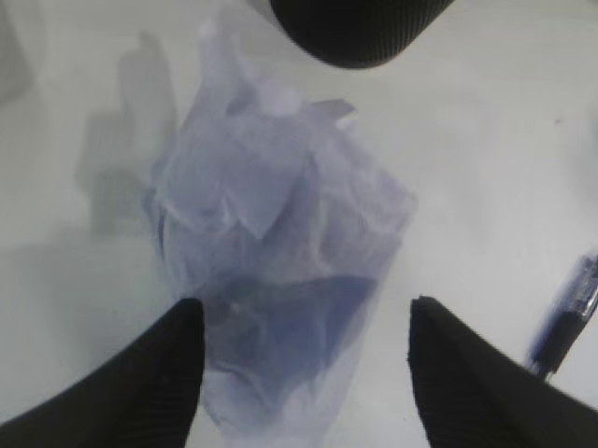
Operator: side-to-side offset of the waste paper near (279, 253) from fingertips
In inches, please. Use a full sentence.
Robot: Laterally, the waste paper near (279, 253) lies away from the gripper tips by 0.3 inches left.
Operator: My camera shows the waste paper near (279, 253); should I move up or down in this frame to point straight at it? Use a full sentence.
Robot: In the camera picture, the jaws need to travel toward the waste paper near (279, 253) by going up.
